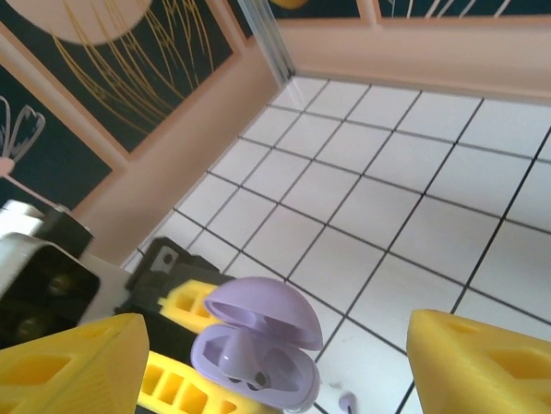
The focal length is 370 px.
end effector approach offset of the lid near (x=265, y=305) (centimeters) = 2.9
